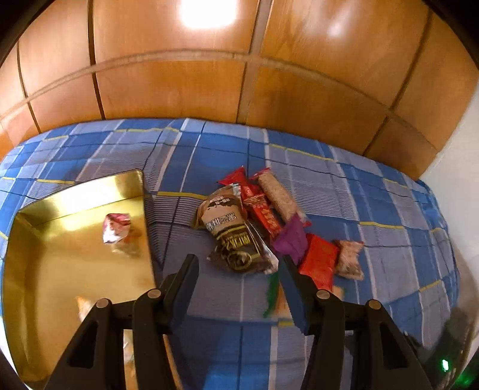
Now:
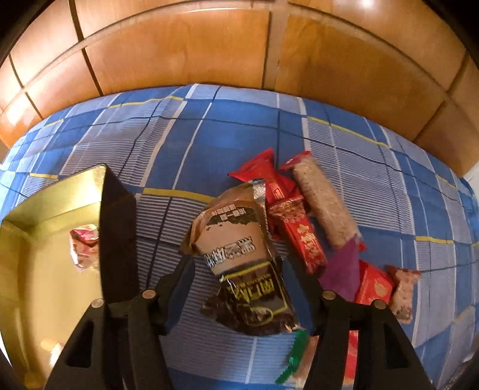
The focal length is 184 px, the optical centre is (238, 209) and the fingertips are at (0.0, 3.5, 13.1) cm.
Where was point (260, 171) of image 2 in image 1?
[237, 179]
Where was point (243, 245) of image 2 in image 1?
[229, 216]
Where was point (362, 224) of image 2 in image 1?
[309, 212]
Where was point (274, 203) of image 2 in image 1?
[246, 198]
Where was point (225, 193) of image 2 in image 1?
[216, 191]
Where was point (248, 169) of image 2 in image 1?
[229, 178]
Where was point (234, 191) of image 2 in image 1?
[222, 190]
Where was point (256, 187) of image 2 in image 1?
[235, 188]
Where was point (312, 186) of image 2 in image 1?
[270, 188]
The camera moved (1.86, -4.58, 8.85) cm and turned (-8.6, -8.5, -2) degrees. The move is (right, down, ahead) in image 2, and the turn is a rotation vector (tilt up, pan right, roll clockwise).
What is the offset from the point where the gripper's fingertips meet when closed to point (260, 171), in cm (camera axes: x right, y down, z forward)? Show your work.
Match in image 1: (237, 179)
Lens distortion: small
Without the rotation = (237, 179) rotated by (8.6, 8.5, 2) degrees = (267, 150)
Shift in y = 150 − 171 = -21 px
Pixels from centre = 150 − 209 = -59 px
Depth = (focal length × move down − pixels from centre × move ahead) ÷ shift = (184 × (-4.58) − (-59) × 8.85) ÷ (-21) = (-842.72 − (-522.15)) ÷ (-21) = -320.57 ÷ (-21) = 15.3 cm
Right of the camera = (x − centre x) × depth ÷ focal length = (260 − 238) × 15.3 ÷ 184 = 1.8 cm
Down from the camera = (y − centre y) × depth ÷ focal length = (171 − 209) × 15.3 ÷ 184 = -3.2 cm
Offset = (right, down, depth) − fingertips = (1.8, -3.2, 15.3) − (0.0, 3.5, 13.1) = (1.8, -6.7, 2.2) cm
Would closing now pinch that exact spot? no
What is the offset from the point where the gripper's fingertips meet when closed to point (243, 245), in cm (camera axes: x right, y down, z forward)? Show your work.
Match in image 1: (229, 216)
Lens distortion: small
Without the rotation = (229, 216) rotated by (8.6, 8.5, 2) degrees = (257, 188)
Shift in y = 188 − 245 = -57 px
Pixels from centre = 188 − 209 = -21 px
Depth = (focal length × move down − pixels from centre × move ahead) ÷ shift = (184 × (-4.58) − (-21) × 8.85) ÷ (-57) = (-842.72 − (-185.85)) ÷ (-57) = -656.87 ÷ (-57) = 11.5 cm
Right of the camera = (x − centre x) × depth ÷ focal length = (243 − 238) × 11.5 ÷ 184 = 0.3 cm
Down from the camera = (y − centre y) × depth ÷ focal length = (245 − 209) × 11.5 ÷ 184 = 2.2 cm
Offset = (right, down, depth) − fingertips = (0.3, 2.2, 11.5) − (0.0, 3.5, 13.1) = (0.3, -1.3, -1.6) cm
Would closing now pinch that exact spot? maybe
